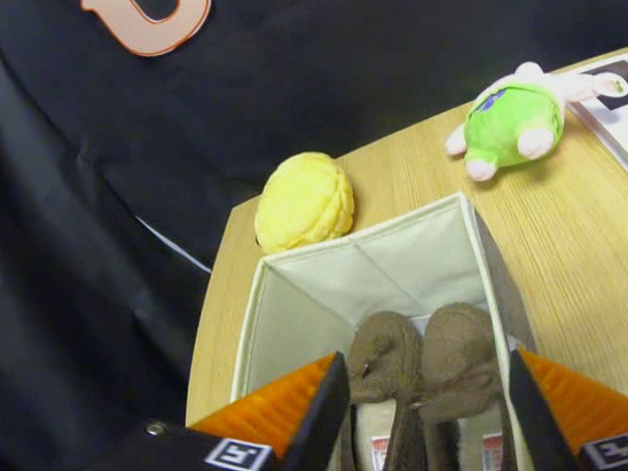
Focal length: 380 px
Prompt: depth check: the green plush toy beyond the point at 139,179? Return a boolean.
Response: false

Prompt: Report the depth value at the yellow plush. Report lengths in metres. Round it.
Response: 0.50

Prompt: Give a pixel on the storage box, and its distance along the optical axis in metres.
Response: 374,268, 0.30 meters

